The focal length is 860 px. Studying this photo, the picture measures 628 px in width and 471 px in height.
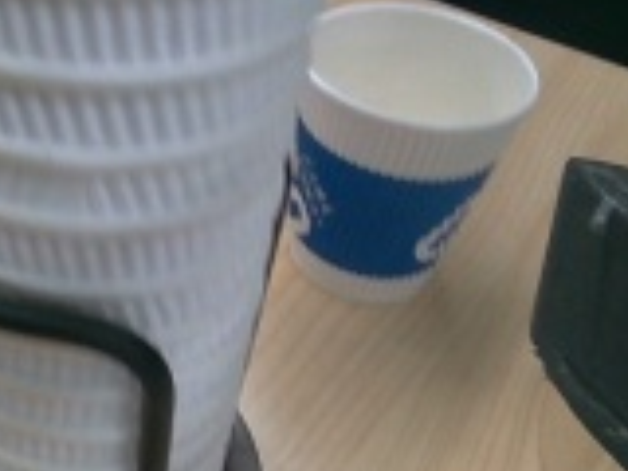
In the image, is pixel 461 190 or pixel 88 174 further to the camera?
pixel 461 190

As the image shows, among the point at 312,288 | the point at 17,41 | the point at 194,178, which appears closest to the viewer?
the point at 17,41

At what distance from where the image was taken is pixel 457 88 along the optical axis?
32.7 centimetres

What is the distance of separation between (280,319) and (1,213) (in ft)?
0.660

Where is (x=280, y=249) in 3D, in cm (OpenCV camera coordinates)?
(-1.5, 0.6, 35.6)

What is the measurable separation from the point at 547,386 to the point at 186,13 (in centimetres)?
25.2

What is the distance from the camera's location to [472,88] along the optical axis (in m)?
0.323

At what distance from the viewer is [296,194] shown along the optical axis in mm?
328

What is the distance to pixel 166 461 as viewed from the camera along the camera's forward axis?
17.6cm

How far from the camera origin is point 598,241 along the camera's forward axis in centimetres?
9.4

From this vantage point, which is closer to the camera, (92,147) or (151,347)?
(92,147)

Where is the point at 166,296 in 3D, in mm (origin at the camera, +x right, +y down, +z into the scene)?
(-27, 11, 155)

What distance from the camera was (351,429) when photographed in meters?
0.299

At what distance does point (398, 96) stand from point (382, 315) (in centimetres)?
8.4

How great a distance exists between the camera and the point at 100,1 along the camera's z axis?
0.109 m

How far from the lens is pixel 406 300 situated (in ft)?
1.147

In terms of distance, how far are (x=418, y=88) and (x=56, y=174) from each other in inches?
8.75

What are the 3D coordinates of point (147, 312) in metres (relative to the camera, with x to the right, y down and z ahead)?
(-0.031, 0.014, 0.154)

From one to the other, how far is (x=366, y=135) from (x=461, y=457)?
0.111m

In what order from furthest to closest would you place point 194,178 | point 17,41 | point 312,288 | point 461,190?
1. point 312,288
2. point 461,190
3. point 194,178
4. point 17,41

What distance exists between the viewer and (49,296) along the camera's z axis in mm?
146

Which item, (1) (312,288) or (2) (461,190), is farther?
(1) (312,288)
